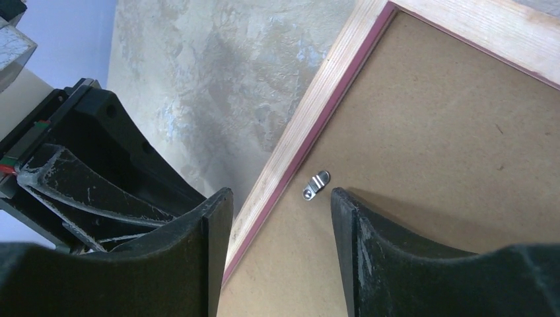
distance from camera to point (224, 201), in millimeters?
I'd say 125 mm.
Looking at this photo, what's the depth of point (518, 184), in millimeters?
The camera is 99 mm from point (518, 184).
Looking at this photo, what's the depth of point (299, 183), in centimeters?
Roughly 17 cm from the viewpoint.
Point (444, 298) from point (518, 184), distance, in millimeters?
I'd say 73 mm.
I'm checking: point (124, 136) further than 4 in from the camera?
yes
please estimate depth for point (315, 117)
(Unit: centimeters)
Roughly 15 cm.
